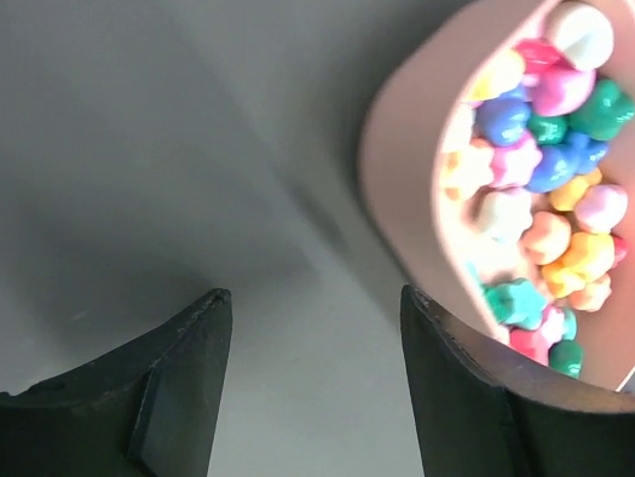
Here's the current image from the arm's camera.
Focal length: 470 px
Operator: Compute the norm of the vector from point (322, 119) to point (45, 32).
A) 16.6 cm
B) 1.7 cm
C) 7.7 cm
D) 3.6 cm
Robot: C) 7.7 cm
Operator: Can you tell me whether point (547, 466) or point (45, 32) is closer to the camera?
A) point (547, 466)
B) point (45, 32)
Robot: A) point (547, 466)
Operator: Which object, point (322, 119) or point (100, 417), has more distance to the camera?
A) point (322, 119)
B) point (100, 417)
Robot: A) point (322, 119)
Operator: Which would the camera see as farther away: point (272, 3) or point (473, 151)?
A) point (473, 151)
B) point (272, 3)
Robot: A) point (473, 151)
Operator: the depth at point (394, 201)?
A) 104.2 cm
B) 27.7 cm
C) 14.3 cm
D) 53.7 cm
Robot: C) 14.3 cm
